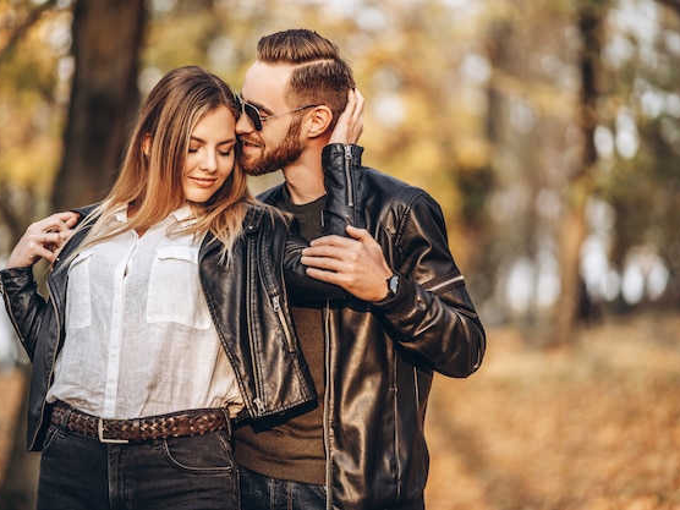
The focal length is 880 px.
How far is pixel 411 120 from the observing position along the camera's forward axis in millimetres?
14639

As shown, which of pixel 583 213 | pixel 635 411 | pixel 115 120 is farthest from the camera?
pixel 583 213

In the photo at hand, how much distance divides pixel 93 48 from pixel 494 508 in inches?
233

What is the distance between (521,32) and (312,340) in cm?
1753

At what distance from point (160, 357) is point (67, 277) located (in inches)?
19.1

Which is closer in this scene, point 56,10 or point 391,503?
point 391,503

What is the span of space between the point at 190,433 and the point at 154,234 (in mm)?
686

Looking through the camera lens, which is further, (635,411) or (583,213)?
(583,213)

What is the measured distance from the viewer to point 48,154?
1337cm

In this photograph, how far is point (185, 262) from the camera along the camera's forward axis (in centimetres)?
286

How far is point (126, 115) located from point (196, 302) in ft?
14.0

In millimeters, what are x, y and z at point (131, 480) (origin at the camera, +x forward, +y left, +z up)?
(2677, 636, -686)

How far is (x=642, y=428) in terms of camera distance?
10.6 m

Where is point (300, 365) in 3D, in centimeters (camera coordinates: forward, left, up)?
(282, 13, -35)

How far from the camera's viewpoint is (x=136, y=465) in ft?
8.78

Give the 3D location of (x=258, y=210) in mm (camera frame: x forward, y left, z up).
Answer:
(3009, 278, 151)

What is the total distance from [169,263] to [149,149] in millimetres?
466

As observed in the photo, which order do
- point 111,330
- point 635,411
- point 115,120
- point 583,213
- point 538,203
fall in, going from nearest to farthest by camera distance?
1. point 111,330
2. point 115,120
3. point 635,411
4. point 583,213
5. point 538,203

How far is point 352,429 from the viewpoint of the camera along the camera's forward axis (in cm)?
279

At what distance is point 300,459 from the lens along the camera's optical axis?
2.88 metres

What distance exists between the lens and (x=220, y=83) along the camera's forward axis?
3017 mm

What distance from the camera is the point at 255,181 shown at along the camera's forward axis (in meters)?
15.8

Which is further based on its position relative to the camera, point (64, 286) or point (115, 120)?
point (115, 120)
